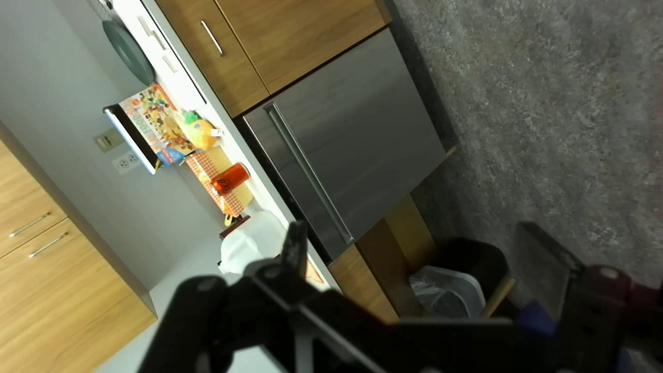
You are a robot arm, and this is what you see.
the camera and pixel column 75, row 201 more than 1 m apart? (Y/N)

Y

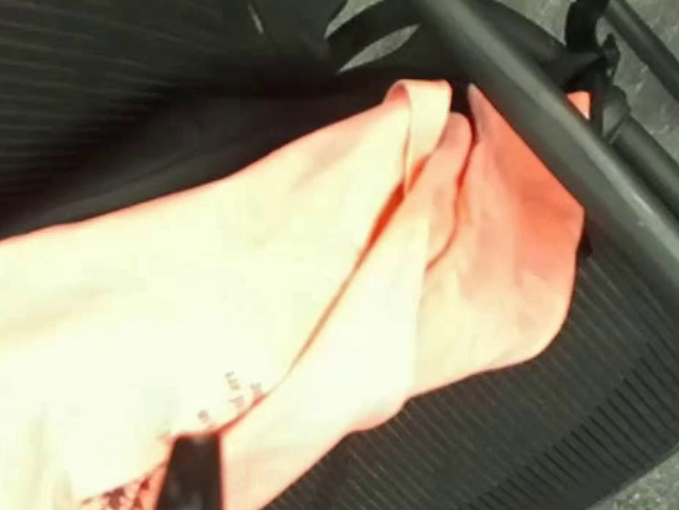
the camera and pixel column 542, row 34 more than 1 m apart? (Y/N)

N

